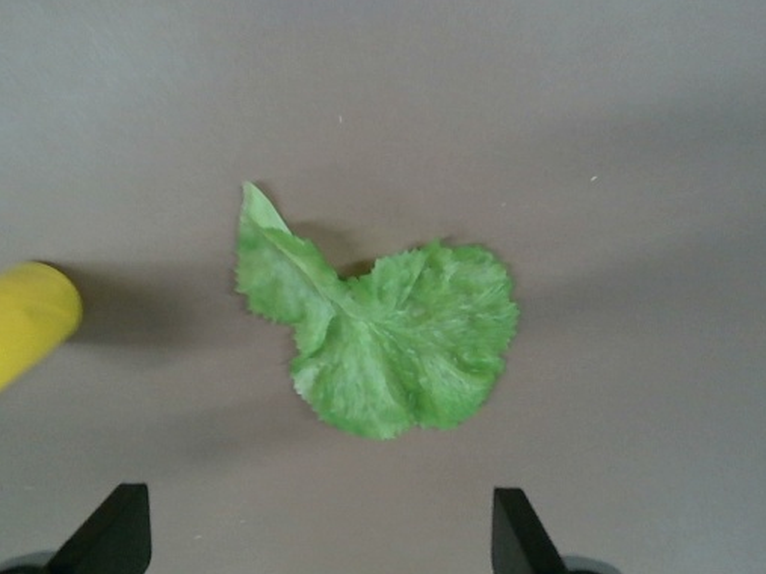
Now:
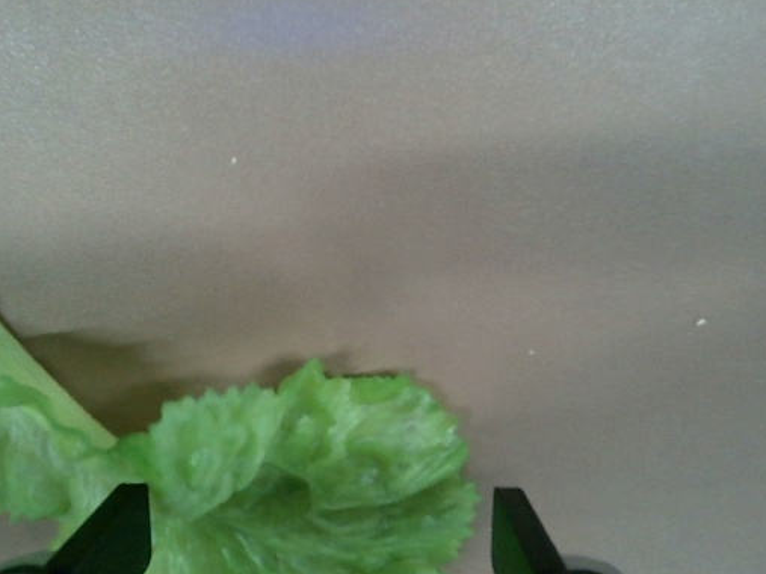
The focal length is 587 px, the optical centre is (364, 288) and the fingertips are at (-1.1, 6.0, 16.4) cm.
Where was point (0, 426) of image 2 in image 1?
[275, 271]
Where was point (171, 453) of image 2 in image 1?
[376, 283]
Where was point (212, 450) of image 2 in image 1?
[394, 282]
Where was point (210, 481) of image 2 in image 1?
[389, 299]
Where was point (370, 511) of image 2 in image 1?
[462, 317]
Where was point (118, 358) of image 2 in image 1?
[334, 235]
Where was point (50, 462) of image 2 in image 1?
[299, 292]
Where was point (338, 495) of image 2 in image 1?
[445, 309]
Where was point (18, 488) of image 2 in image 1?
[281, 304]
